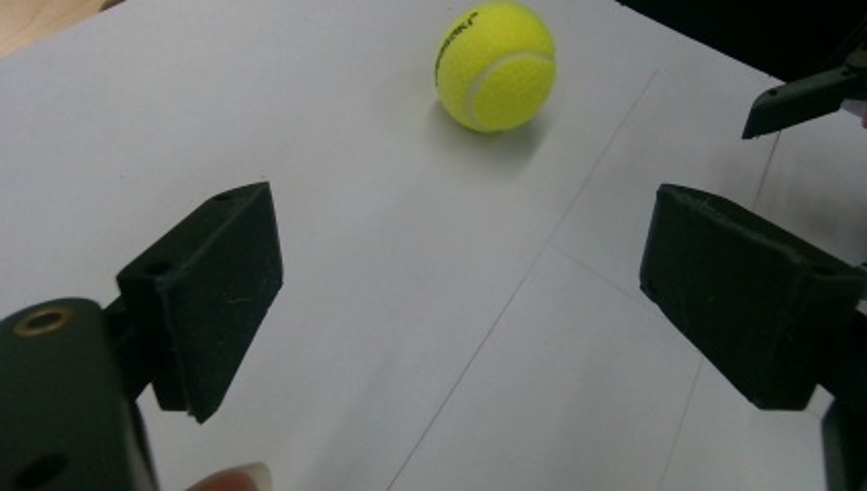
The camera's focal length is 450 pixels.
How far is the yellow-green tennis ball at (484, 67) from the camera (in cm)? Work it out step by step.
Actual size: about 6.1 cm
Opposite edges: (436, 67), (555, 67)
Apparent size = 555 - 436 = 119 px
Depth = focal length * actual size / apparent size = 450 * 6.1 / 119 = 23.1 cm
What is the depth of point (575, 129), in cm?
28.3
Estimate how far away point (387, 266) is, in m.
0.21
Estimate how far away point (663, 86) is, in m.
0.32
